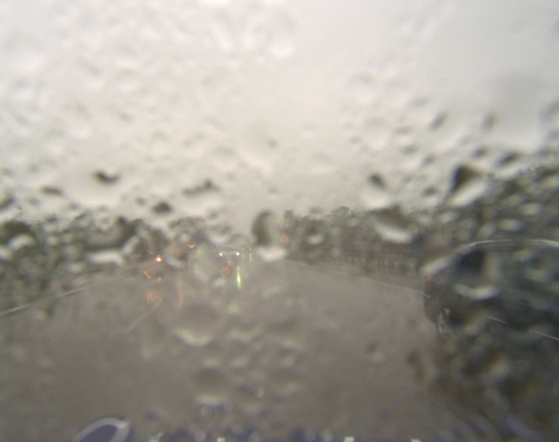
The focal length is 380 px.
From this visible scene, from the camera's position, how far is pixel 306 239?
3639 centimetres

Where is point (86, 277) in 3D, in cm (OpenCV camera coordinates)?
(-1159, 332, 2074)

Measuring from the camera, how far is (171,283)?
16.2 metres

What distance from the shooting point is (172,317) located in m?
8.06

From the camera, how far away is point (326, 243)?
3632 centimetres

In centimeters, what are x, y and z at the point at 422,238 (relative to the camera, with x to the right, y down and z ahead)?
(1938, 271, 5744)

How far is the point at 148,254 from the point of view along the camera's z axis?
44.9m

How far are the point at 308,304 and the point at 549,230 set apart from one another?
34786 millimetres

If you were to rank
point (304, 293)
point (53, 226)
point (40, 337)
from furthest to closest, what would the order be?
point (53, 226), point (304, 293), point (40, 337)

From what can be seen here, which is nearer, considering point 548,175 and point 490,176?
point 548,175

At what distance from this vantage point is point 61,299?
11.8 meters

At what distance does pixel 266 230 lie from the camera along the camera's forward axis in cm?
331

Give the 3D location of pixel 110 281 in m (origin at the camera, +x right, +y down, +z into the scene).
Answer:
(-8.62, 3.05, 17.82)

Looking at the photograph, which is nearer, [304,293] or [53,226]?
[304,293]

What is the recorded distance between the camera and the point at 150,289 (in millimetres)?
13965

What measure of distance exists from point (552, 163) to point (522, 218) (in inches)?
211

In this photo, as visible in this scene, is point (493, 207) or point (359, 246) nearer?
point (359, 246)

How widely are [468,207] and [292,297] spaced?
44324 mm

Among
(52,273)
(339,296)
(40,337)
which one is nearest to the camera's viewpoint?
(40,337)

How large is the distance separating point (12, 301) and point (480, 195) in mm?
48913

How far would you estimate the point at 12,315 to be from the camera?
8.84 metres

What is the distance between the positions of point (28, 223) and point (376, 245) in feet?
98.9

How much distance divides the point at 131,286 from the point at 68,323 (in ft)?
24.7
